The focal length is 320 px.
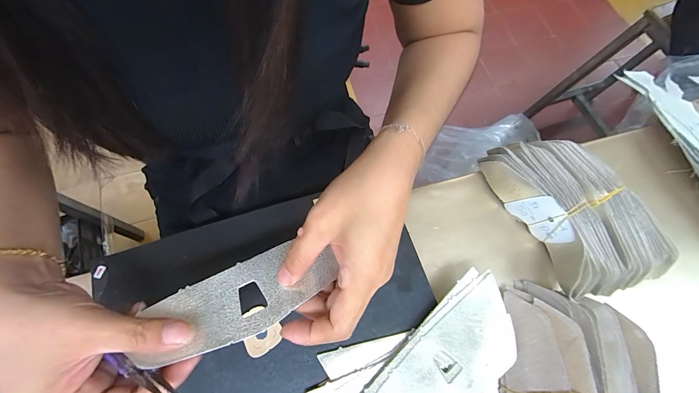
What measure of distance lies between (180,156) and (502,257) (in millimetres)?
381

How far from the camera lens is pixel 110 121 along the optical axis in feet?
0.654

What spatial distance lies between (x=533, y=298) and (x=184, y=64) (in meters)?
0.354

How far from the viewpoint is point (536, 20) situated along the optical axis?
1533mm

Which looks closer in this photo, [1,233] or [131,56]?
[131,56]

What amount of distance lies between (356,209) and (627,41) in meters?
1.178

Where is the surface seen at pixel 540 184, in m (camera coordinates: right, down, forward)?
(0.193, -0.012, 0.321)

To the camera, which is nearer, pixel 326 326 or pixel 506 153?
pixel 326 326

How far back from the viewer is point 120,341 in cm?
18.3

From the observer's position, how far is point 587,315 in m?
0.288

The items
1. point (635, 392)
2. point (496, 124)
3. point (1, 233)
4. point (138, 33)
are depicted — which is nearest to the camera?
point (138, 33)

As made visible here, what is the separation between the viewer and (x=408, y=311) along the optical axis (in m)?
0.299

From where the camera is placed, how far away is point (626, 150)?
416mm

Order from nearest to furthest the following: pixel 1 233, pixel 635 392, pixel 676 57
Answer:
1. pixel 1 233
2. pixel 635 392
3. pixel 676 57

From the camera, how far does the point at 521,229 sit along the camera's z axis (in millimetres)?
358

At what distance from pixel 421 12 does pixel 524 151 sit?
0.611 ft

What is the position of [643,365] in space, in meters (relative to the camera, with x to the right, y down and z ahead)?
(0.252, 0.145, 0.275)

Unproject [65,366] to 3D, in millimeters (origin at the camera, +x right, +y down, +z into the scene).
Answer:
(-157, 94, 173)

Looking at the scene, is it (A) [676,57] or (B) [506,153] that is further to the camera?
(A) [676,57]

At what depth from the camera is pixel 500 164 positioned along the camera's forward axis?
0.348 meters

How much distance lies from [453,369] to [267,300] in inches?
6.78

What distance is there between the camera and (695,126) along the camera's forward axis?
40.5 cm

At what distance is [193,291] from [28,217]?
0.145 metres
